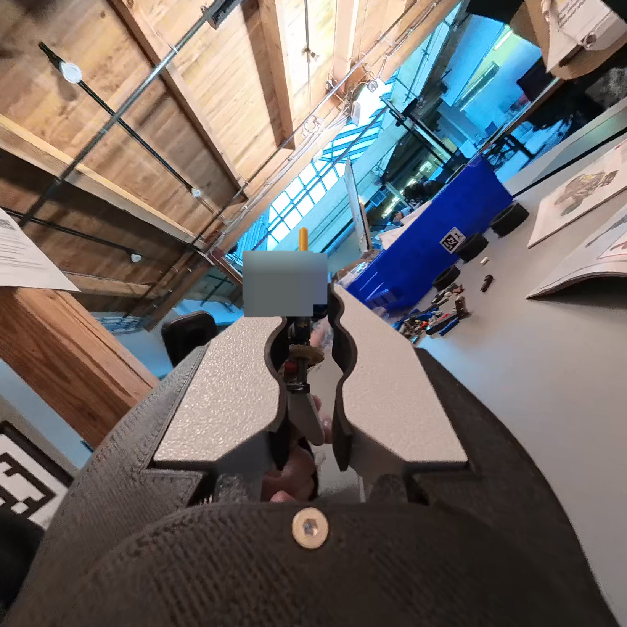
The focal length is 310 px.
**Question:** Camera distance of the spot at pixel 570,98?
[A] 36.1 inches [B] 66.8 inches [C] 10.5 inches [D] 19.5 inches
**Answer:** [B] 66.8 inches

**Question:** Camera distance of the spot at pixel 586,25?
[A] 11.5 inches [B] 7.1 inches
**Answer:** [A] 11.5 inches

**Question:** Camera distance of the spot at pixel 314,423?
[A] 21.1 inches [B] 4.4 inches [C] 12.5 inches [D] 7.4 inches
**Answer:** [D] 7.4 inches

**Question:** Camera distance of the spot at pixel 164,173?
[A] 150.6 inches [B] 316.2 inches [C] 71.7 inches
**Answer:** [A] 150.6 inches

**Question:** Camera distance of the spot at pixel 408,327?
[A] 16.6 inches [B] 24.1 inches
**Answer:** [A] 16.6 inches

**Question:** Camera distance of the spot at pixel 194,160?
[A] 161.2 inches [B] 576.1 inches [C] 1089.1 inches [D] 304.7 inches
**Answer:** [A] 161.2 inches

